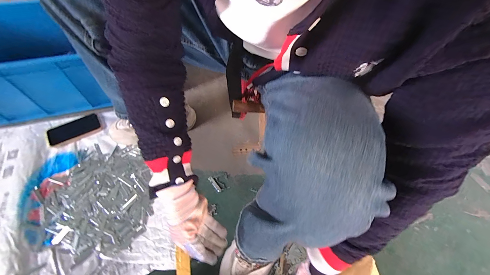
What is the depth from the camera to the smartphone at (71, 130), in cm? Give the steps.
Edges: (47, 140), (100, 120)
True size parallel to the image plane ≈ 17.5 cm
Size in the image = √((100 - 47)² + (140 - 120)²) = 57 px
Focal length ≈ 220 px
Distance = focal length · true size / size in the image = 220 · 17.5 / 57 = 67.5 cm
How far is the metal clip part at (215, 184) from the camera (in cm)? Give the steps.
Edges: (210, 176), (221, 192)
True size parallel to the image plane ≈ 5.6 cm
Size in the image = √((221 - 210)² + (192 - 176)²) = 19 px
Distance = focal length · true size / size in the image = 220 · 5.6 / 19 = 64.8 cm
